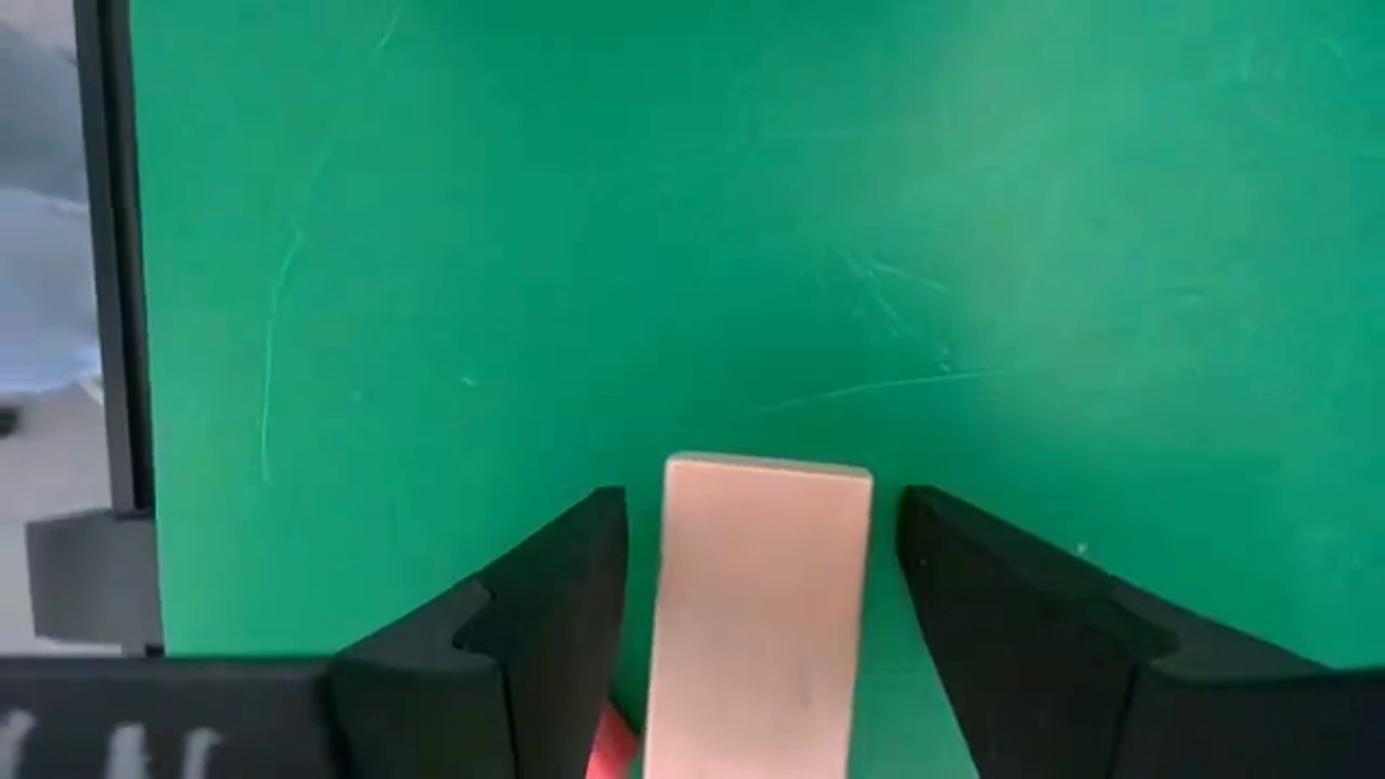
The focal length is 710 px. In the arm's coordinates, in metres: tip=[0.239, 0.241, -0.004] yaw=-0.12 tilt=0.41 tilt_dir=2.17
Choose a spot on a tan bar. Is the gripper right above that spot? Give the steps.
Tan bar: at (767, 518)
Spot straight below the gripper: (761, 513)
Error right in the image: about 0.005 m
Error up in the image: about 0.004 m
Image right, in the arm's axes = (cos(yaw), sin(yaw)) = (cos(-0.12), sin(-0.12)) = (0.993, -0.120)
Image up, in the arm's axes = (-sin(yaw), cos(yaw)) = (0.120, 0.993)
Move = error right * image right + error up * image up = 0.005 * (0.993, -0.120) + 0.004 * (0.120, 0.993) = (0.005, 0.003) m
New position = tip + move = (0.239, 0.241) + (0.005, 0.003) = (0.244, 0.244) m
Distance to move = sqrt(0.005^2 + 0.003^2) = 0.006 m
Lined up (within 0.02 m)? 0.006 < 0.02, so yes
